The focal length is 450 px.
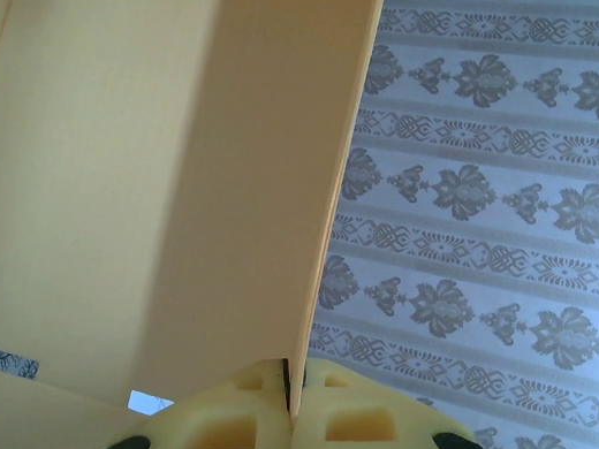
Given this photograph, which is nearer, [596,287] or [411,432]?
[411,432]

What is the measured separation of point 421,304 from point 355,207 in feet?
0.466

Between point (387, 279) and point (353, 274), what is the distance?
4.3cm

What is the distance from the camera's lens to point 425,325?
1.784ft

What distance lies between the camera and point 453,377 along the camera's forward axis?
53.1 cm

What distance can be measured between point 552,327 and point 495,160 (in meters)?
0.200

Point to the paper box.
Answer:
[199,143]

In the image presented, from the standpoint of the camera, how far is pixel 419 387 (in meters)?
0.539

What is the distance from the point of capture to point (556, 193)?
1.719 ft

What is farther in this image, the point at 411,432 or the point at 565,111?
the point at 565,111

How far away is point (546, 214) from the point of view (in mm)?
525

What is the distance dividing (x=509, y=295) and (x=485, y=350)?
6.9 centimetres

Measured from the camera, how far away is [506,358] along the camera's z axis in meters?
0.520

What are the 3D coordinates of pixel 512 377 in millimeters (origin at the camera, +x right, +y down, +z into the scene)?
(239, 172, 517)

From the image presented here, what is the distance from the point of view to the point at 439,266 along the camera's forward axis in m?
0.547

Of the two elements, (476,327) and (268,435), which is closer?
(268,435)

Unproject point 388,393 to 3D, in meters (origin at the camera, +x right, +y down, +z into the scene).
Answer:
(0.015, 0.028, 0.076)

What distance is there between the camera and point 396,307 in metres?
0.554
